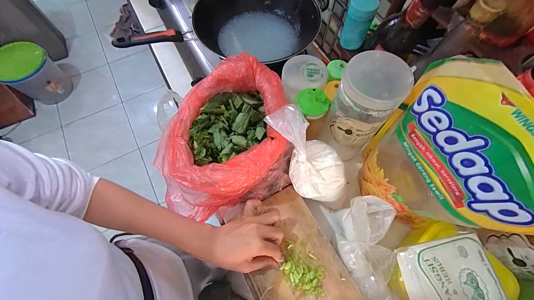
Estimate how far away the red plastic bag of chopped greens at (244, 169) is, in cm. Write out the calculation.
Edges: (232, 56), (232, 206)
True size ≈ 26.5 cm
Apparent size = 206 − 56 = 150 px
Focal length ≈ 230 px
Distance = focal length × true size / apparent size = 230 × 26.5 / 150 = 40.6 cm
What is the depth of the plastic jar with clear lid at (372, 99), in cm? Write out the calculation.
Edges: (397, 56), (324, 142)
True size ≈ 18.2 cm
Apparent size = √((397 − 324)² + (142 − 56)²) = 113 px
Distance = focal length × true size / apparent size = 230 × 18.2 / 113 = 37.0 cm
